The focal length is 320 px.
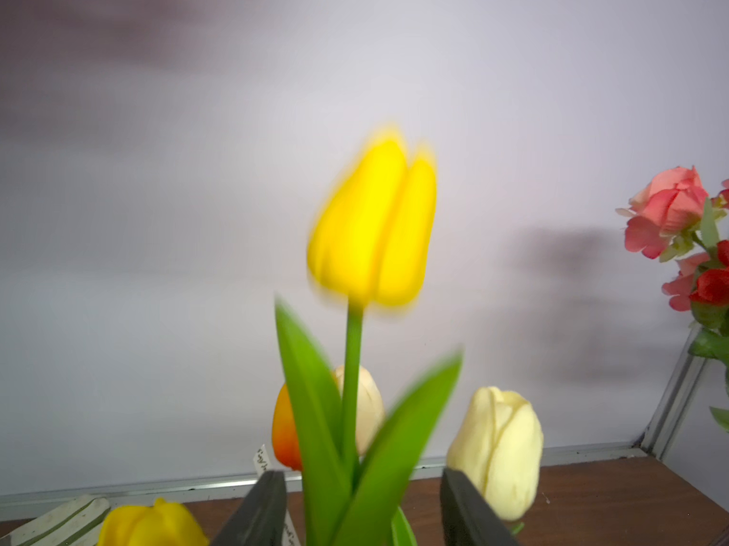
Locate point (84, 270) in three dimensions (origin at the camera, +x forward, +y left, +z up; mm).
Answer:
(354, 313, 2)

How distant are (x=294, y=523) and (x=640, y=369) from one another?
633 mm

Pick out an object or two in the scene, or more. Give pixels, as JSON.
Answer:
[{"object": "yellow tulip", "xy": [372, 220]}]

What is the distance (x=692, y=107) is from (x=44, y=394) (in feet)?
3.025

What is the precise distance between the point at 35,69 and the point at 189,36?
0.459ft

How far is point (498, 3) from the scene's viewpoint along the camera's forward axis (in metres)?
0.376

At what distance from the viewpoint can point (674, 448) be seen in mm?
600

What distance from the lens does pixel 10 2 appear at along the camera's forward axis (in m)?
0.288

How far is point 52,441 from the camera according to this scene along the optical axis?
39.4 centimetres

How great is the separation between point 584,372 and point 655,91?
15.76 inches

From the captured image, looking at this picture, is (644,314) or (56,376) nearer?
(56,376)

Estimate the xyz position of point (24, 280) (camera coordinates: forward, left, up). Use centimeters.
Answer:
(34.4, 37.2, -0.7)

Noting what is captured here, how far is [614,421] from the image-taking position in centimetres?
60.2

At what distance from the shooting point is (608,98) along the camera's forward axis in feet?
1.429

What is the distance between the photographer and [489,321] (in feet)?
1.588

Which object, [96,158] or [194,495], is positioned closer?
[96,158]

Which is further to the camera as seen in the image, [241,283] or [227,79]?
[241,283]

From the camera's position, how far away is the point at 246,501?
0.073m
